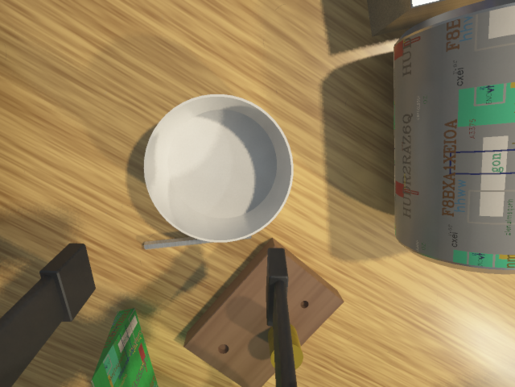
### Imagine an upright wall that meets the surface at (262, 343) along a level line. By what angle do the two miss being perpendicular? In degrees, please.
About 0 degrees.

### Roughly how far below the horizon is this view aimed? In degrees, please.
About 78 degrees.

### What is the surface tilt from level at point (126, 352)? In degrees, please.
About 90 degrees.

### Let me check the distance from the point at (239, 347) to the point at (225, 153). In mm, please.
About 123mm.

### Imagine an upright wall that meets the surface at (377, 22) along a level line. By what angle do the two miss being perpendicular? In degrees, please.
About 90 degrees.

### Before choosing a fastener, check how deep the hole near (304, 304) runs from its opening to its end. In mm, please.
About 4mm.

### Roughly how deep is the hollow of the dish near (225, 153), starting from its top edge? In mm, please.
About 28mm.

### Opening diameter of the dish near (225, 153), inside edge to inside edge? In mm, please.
About 73mm.

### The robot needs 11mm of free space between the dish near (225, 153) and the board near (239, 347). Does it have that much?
Yep.

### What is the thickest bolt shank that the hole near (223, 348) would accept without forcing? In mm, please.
About 7mm.

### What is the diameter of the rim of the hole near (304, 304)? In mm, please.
About 5mm.

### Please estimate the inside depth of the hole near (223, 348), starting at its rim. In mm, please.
About 4mm.

